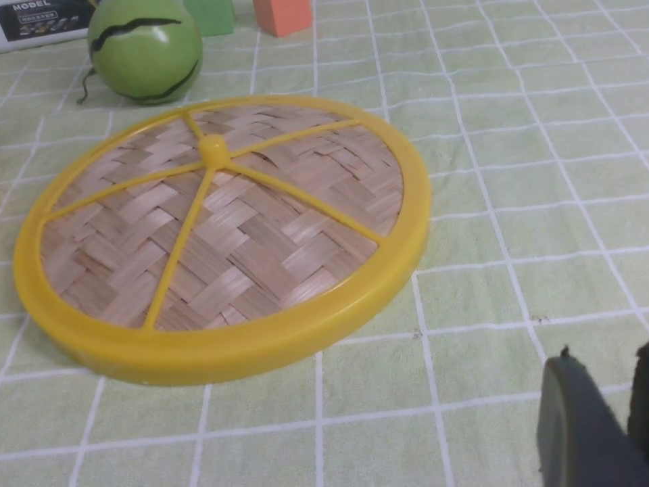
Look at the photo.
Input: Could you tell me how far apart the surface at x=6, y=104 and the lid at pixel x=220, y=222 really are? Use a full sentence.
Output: In the real scene, the surface at x=6, y=104 and the lid at pixel x=220, y=222 are separated by 28.1 centimetres, point to point.
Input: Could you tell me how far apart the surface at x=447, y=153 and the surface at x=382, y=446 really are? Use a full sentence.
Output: In the real scene, the surface at x=447, y=153 and the surface at x=382, y=446 are separated by 19.7 centimetres, point to point.
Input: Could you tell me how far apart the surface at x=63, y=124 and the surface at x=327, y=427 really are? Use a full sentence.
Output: In the real scene, the surface at x=63, y=124 and the surface at x=327, y=427 are separated by 31.6 centimetres, point to point.
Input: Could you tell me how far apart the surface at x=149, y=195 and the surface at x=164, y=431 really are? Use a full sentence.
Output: In the real scene, the surface at x=149, y=195 and the surface at x=164, y=431 are separated by 12.3 centimetres, point to point.
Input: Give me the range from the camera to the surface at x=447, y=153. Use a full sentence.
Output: Measured from the camera, the surface at x=447, y=153 is 37.0 centimetres away.
